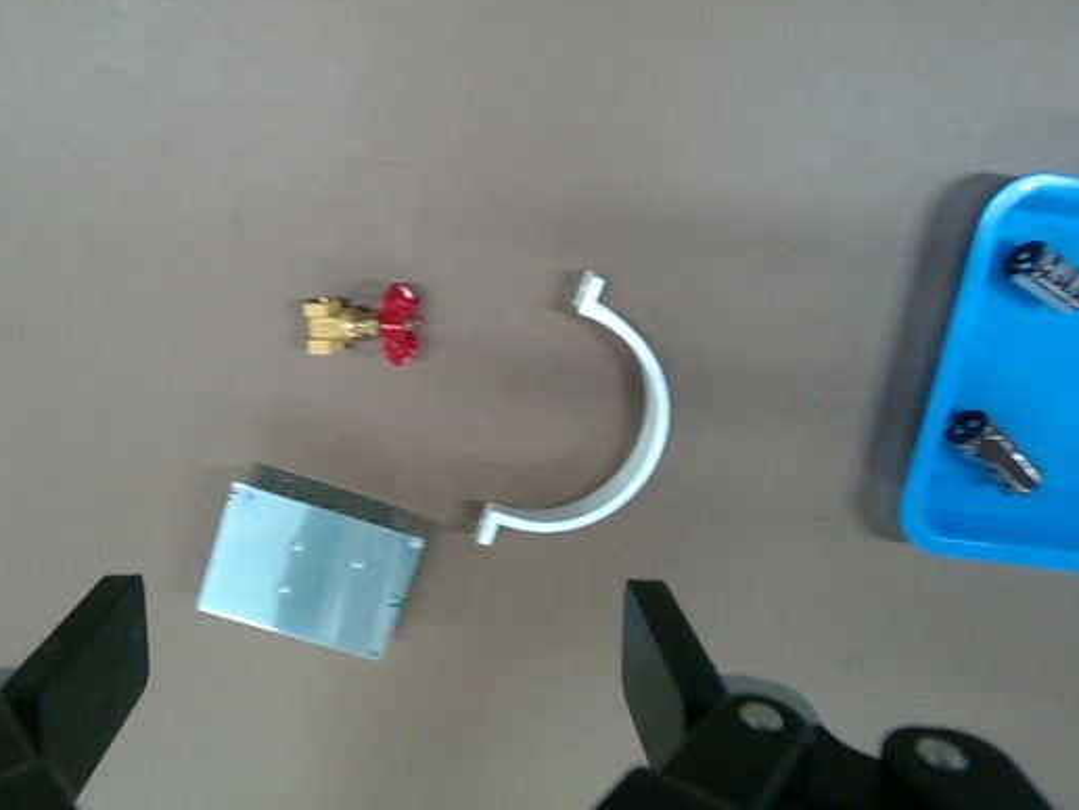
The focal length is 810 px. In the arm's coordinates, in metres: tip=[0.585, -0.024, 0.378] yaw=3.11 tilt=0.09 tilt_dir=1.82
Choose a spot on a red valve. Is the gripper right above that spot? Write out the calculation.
Red valve: pixel (398, 319)
Going straight down, the gripper lands at: (404, 320)
Error right in the picture ≈ -0.003 m
Error up in the picture ≈ 0.001 m
Picture right, in the arm's axes = (cos(yaw), sin(yaw)) = (cos(3.11), sin(3.11)) = (-1.000, 0.032)
Picture up, in the arm's axes = (-sin(yaw), cos(yaw)) = (-0.032, -1.000)
Move = error right * picture right + error up * picture up = -0.003 * (-1.000, 0.032) + 0.001 * (-0.032, -1.000) = (0.003, -0.001) m
Target = tip + move = (0.585, -0.024) + (0.003, -0.001) = (0.588, -0.025) m
Length of the move = sqrt(0.003^2 + (-0.001)^2) = 0.003 m
Lined up (within 0.02 m)? 0.003 < 0.02, so yes
